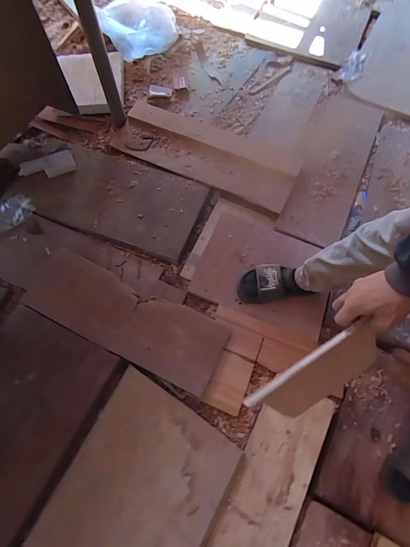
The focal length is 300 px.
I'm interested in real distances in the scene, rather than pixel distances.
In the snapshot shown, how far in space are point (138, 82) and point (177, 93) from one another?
7.10 inches

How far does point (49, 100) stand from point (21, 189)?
0.313 m

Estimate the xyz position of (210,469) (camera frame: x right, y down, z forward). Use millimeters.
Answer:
(13, 442, 672)

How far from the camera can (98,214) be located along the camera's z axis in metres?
0.946

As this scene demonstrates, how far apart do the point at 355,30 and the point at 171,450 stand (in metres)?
1.700

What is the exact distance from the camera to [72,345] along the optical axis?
772mm

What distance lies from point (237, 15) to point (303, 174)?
2.843 feet

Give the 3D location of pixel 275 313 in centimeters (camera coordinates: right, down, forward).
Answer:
(19.9, 11.3, 84.8)

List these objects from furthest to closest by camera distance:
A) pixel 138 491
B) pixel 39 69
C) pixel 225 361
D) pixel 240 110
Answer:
pixel 240 110
pixel 39 69
pixel 225 361
pixel 138 491

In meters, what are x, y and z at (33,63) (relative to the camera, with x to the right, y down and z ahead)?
(-0.514, -0.631, 0.896)

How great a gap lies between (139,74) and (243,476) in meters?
1.453

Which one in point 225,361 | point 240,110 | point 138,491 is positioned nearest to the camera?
point 138,491

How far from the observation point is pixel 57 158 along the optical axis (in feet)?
3.359

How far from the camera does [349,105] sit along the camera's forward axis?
45.26 inches

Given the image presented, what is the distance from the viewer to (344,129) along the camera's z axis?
1.106 m

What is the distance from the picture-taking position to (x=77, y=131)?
115.7 cm

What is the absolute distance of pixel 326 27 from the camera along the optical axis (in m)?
1.293

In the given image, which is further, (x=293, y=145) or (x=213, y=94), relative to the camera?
(x=213, y=94)

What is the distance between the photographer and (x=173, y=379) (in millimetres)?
751

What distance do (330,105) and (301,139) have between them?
22.0 centimetres

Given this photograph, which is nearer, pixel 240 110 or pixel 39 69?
pixel 39 69

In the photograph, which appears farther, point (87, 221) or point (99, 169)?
point (99, 169)

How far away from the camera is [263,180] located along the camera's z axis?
102.4 cm
